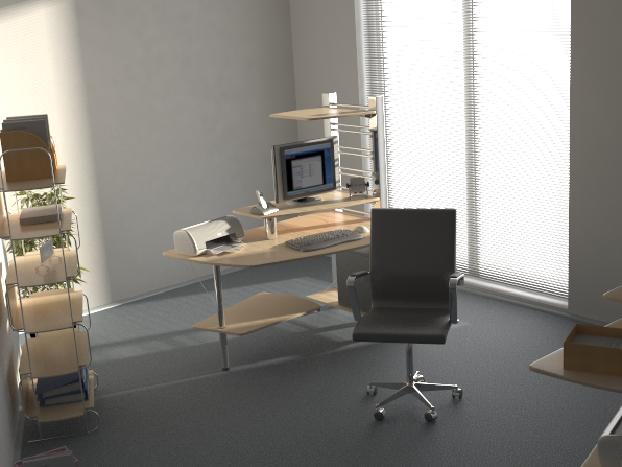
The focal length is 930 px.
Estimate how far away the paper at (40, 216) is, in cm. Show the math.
Endpoints: (19, 217), (61, 212)
Real size ≈ 23.2 cm
Size in the image = sqrt((61 - 19)^2 + (217 - 212)^2) = 42 px
Distance from the camera = focal length * real size / size in the image = 930 * 23.2 / 42 = 513.7 cm
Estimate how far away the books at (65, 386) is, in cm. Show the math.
Endpoints: (35, 392), (87, 383)
Real size ≈ 29.9 cm
Size in the image = sqrt((87 - 35)^2 + (392 - 383)^2) = 53 px
Distance from the camera = focal length * real size / size in the image = 930 * 29.9 / 53 = 524.7 cm
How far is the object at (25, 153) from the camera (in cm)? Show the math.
Endpoints: (2, 153), (54, 153)
Real size ≈ 27.8 cm
Size in the image = 54 - 2 = 52 px
Distance from the camera = focal length * real size / size in the image = 930 * 27.8 / 52 = 497.2 cm
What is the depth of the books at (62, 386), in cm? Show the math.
Endpoints: (35, 392), (88, 382)
Real size ≈ 30.2 cm
Size in the image = sqrt((88 - 35)^2 + (392 - 382)^2) = 54 px
Distance from the camera = focal length * real size / size in the image = 930 * 30.2 / 54 = 520.1 cm
